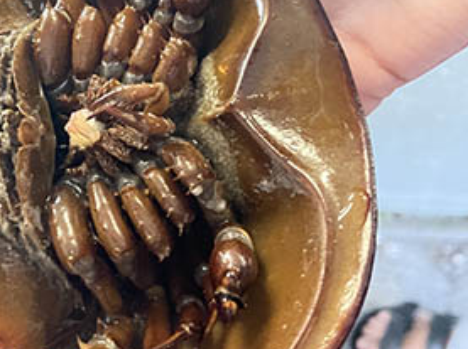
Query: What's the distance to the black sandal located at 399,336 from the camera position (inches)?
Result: 45.5 inches
